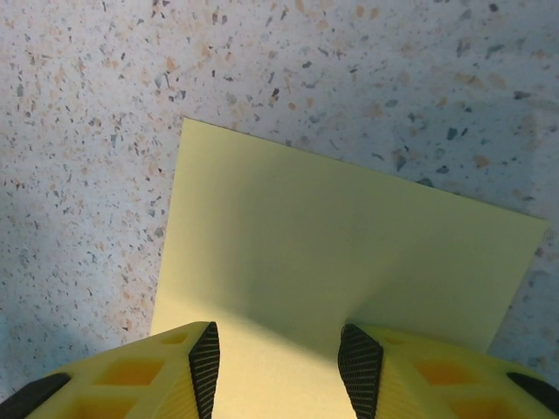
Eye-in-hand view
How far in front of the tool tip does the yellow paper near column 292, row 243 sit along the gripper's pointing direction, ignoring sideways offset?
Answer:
Looks like 0.5 inches.
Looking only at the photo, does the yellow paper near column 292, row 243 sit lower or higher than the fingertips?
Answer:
In the photo, the yellow paper near column 292, row 243 appears higher than the fingertips.
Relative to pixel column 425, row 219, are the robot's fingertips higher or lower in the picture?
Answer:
The robot's fingertips are lower in the picture.
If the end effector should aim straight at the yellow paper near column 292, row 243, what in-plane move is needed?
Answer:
Shift it 0.1 inches to the right and 0.9 inches up.
